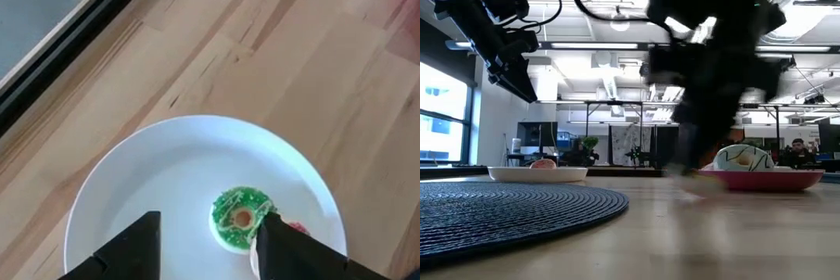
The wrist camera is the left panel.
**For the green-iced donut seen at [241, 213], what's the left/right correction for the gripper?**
34 millimeters to the right, more or less.

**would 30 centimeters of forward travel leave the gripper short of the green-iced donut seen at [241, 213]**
No.

